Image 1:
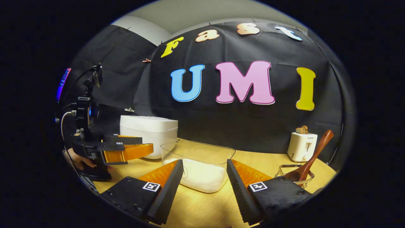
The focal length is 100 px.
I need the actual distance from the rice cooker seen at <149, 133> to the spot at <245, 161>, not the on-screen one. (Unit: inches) 18.1
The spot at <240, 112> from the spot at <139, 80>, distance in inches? 42.9
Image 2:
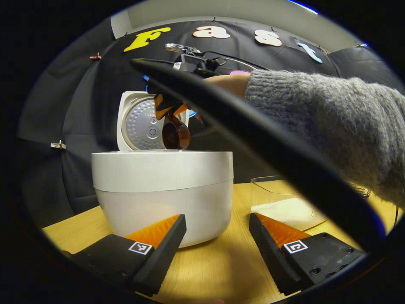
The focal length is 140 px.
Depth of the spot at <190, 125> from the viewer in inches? 23.5
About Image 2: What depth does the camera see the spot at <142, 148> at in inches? 15.7
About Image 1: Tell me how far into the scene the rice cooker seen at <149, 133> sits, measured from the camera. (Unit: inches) 13.3
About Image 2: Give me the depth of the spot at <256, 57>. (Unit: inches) 21.0
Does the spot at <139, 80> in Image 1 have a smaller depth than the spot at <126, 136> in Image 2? No.
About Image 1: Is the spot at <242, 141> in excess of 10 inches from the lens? Yes.
